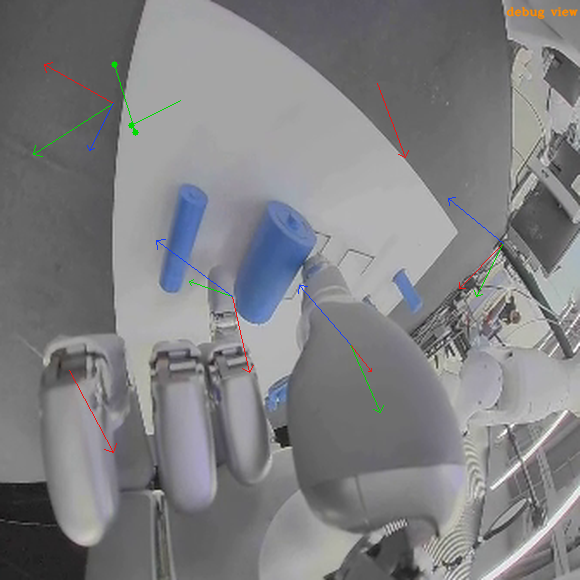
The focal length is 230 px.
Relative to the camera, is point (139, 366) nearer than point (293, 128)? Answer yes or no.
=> No
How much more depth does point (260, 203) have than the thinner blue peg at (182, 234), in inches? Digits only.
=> 1.1
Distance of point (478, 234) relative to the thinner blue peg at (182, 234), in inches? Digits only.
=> 19.4
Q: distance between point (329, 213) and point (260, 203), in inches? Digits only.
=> 2.1
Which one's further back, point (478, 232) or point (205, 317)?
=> point (478, 232)
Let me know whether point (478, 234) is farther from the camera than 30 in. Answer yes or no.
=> No
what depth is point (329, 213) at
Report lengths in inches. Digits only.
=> 6.4
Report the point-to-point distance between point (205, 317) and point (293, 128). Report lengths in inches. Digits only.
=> 4.9
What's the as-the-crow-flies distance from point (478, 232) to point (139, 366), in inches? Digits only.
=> 21.2
